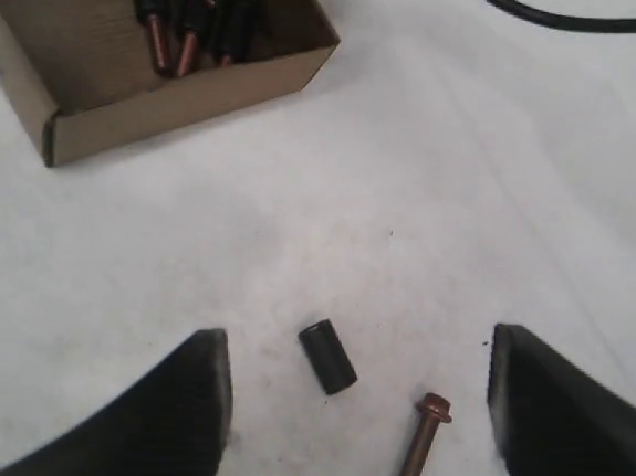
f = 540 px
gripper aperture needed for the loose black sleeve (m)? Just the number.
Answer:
0.017
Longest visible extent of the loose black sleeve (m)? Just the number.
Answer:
0.035
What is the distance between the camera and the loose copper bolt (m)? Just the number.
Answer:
0.284
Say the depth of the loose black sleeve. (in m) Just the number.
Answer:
0.271
